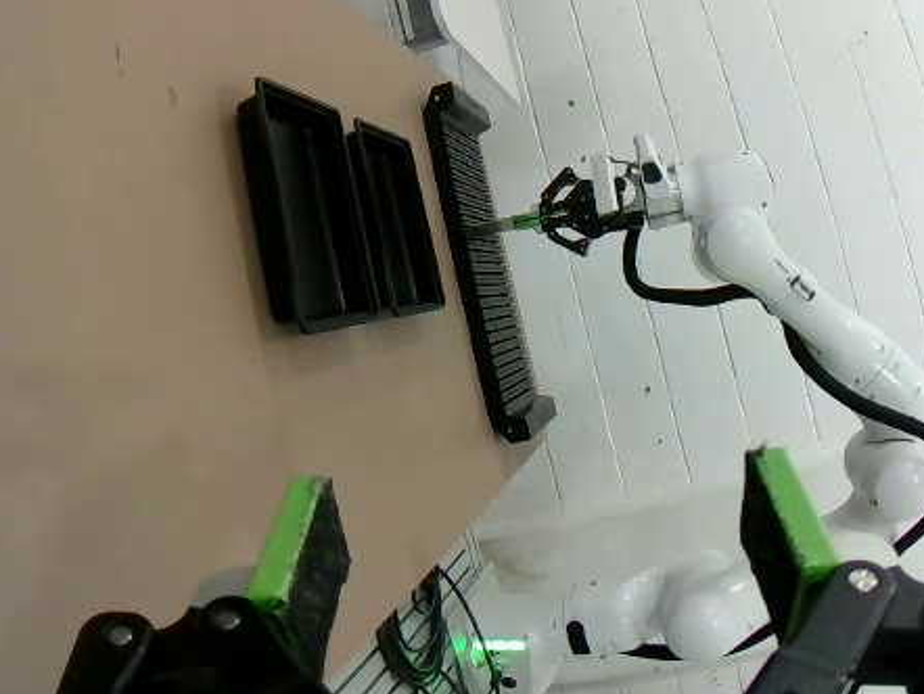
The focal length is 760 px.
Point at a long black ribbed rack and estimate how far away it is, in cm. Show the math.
Position in the image: (452, 116)
Opposite edges: (446, 84), (528, 438)
Size in the image = √((528 - 446)² + (438 - 84)²) = 363 px
Real size ≈ 47.1 cm
Distance = focal length · real size / size in the image = 760 · 47.1 / 363 = 98.6 cm
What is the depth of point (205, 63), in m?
0.49
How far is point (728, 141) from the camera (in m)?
2.08
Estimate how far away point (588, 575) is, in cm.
206.3
